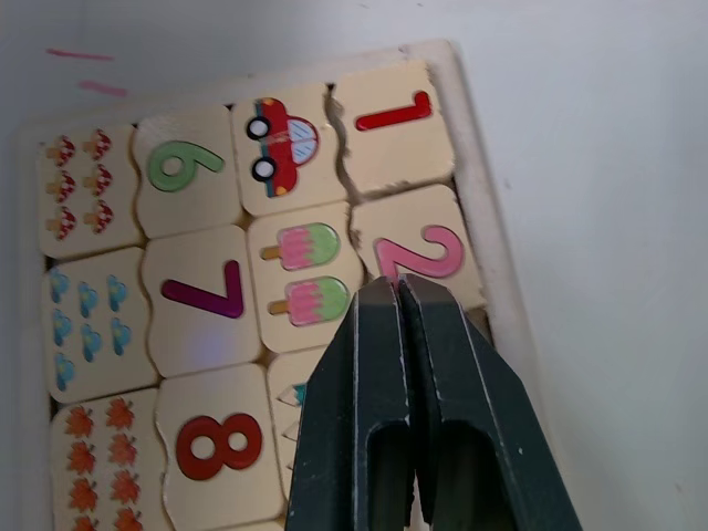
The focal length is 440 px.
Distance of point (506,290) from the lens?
roughly 11.0 cm
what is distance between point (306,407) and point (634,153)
roughly 10.9 cm
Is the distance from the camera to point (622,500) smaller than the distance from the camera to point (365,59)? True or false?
true
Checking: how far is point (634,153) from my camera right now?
roughly 11.4 cm
